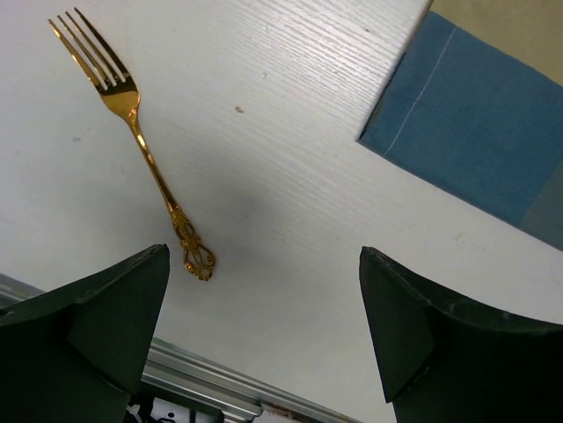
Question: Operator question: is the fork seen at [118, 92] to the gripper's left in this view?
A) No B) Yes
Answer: B

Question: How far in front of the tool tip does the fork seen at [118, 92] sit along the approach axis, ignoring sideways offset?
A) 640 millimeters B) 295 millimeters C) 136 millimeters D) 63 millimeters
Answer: C

